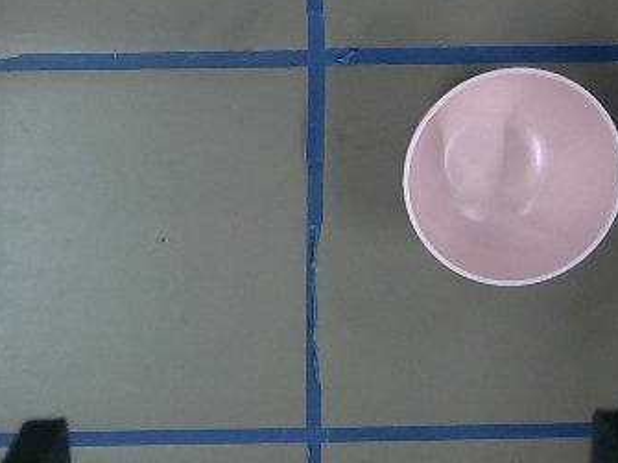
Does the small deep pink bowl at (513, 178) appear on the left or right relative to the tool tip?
Right.

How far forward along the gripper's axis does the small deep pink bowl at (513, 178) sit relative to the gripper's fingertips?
Still 357 mm.

